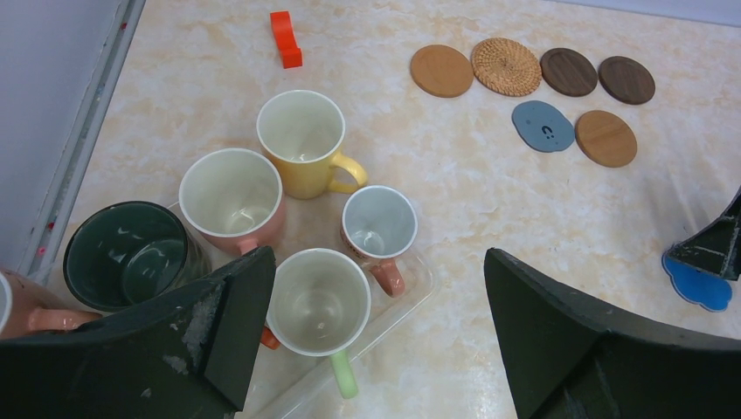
Query: Measured against the green handle near <338, 358>, does the dark cup near <135, 257> sit left or right in the frame?
A. right B. left
Result: B
Query: Please indicate whether the pink cup near <31, 312> is to the left or right of the robot's gripper in the image.
A. right B. left
Result: B
Query: Gripper needs clearance from the green-handled cup near <320, 300>. Right or left?
A. right B. left
Result: A
Query: With the gripper not moving, is it right or left that the yellow cup near <300, 118> must go in the image to align with it?
A. right B. left
Result: A
